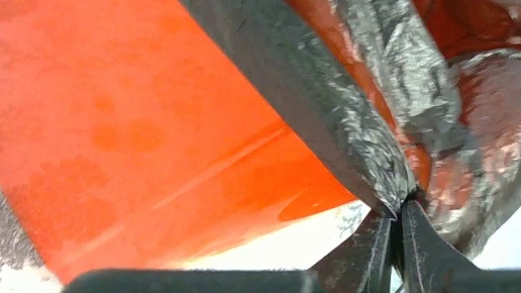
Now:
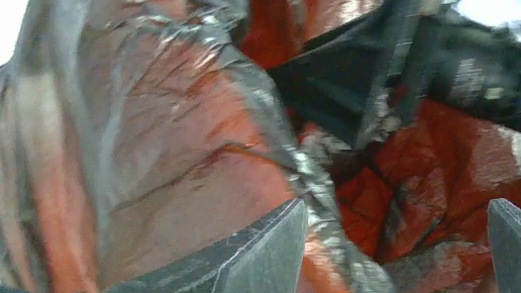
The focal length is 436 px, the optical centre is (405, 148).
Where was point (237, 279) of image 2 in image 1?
on the gripper
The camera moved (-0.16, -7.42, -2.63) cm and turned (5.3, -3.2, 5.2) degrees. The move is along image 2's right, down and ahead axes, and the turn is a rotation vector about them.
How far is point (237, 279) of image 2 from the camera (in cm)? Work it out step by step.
Match in image 1: it moves with the camera, so can't triangulate
Estimated depth: about 8.8 cm
